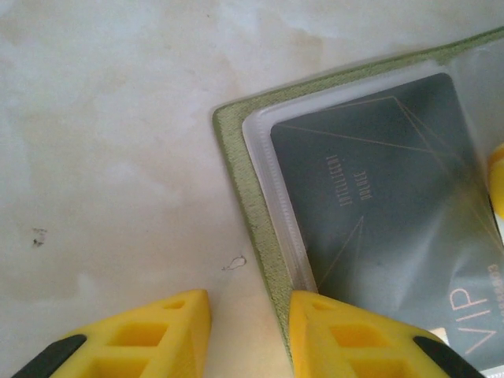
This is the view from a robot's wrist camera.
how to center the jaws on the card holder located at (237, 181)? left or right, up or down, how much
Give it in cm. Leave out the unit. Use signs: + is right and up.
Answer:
-0.4, 3.3
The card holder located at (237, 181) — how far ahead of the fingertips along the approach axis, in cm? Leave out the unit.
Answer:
1.8
